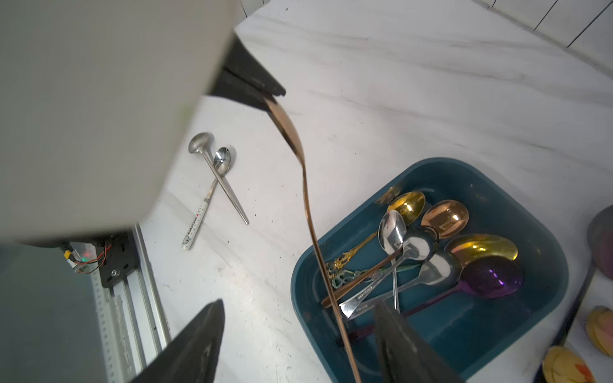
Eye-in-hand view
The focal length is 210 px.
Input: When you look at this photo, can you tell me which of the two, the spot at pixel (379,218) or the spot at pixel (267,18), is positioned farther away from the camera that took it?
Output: the spot at pixel (267,18)
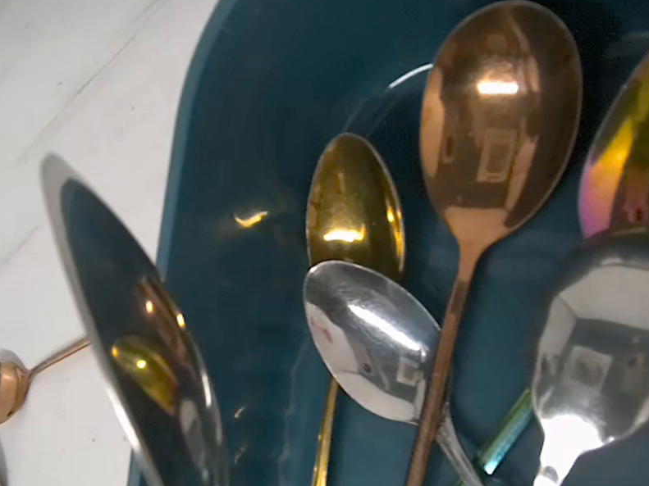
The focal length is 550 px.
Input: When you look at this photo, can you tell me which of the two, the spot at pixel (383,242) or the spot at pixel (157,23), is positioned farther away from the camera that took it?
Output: the spot at pixel (157,23)
